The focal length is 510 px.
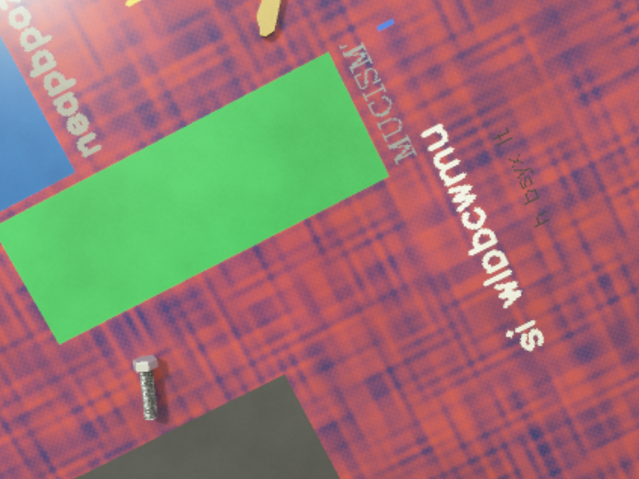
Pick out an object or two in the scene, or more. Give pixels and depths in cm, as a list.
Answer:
- bolt (147, 384): 22.0 cm

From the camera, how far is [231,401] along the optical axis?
0.755ft

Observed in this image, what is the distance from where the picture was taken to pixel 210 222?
0.220m

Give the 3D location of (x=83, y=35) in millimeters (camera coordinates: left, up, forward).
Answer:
(99, 86, 207)

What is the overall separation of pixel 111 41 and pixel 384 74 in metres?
0.117

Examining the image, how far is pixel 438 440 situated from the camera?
0.238 meters

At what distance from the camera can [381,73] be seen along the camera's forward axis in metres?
0.216

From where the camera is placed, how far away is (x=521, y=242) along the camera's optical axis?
9.02 inches

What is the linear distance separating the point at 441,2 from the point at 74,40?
156 mm

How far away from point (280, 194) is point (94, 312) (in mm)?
98

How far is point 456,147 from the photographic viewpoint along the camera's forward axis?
0.729 ft

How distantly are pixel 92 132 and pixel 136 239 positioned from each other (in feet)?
0.163

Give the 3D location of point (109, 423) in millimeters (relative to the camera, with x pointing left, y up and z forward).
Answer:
(96, -84, 228)

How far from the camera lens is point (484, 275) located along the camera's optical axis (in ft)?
0.754

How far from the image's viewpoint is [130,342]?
0.224 m
